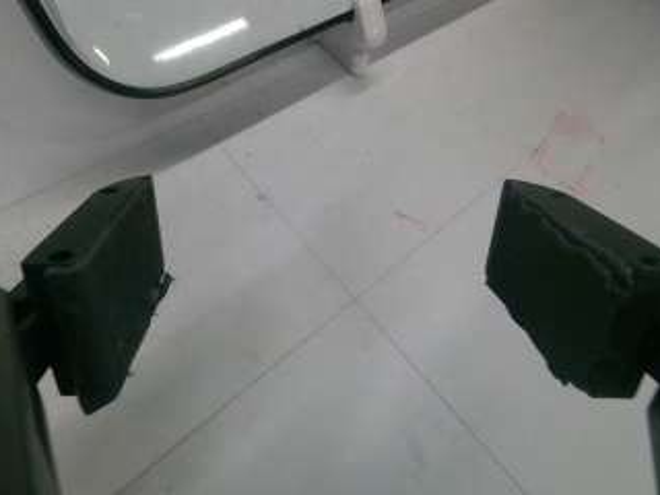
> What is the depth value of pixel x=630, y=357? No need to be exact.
About 0.08 metres
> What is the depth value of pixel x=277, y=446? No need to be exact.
About 0.12 metres
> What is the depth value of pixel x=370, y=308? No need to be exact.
About 0.15 metres
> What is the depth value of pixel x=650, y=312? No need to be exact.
About 0.07 metres
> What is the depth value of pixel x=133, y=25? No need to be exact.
About 0.13 metres
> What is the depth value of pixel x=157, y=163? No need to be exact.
About 0.16 metres
